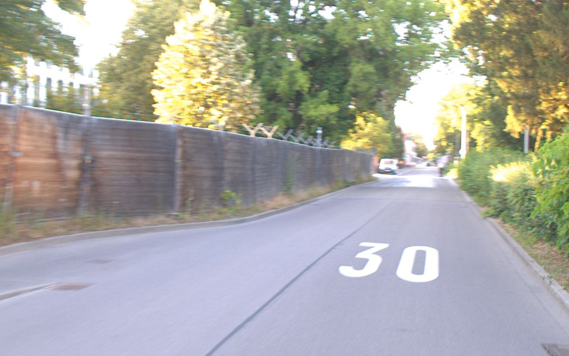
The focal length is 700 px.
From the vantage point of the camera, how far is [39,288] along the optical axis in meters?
8.75

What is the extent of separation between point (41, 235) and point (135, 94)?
1671 cm

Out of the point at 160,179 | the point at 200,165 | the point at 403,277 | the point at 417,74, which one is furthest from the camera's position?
the point at 417,74

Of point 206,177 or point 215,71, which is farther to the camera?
point 215,71

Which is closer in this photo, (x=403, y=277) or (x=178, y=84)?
(x=403, y=277)

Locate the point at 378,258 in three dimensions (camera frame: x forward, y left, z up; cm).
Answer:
(1120, -151, -122)

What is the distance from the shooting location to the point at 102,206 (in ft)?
48.4

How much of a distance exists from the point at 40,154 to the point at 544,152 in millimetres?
8995

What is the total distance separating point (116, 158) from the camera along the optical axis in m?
15.4

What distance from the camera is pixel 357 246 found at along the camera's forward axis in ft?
41.6

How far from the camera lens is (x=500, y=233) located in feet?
51.9

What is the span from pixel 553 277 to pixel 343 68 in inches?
1327

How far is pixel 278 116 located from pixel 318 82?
491 centimetres

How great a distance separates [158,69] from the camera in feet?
102

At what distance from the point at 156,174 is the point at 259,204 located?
5620 millimetres

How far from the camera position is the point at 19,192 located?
12.7 metres

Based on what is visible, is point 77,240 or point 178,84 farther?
point 178,84

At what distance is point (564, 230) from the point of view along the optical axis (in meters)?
9.74

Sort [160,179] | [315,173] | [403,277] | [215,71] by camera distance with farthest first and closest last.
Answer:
[315,173] → [215,71] → [160,179] → [403,277]

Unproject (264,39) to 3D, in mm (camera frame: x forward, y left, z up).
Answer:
(42661, 1256, 8148)

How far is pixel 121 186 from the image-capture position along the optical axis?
15524mm

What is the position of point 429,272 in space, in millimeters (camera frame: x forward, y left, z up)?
(10021, -2066, -1293)

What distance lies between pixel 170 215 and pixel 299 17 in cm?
2865
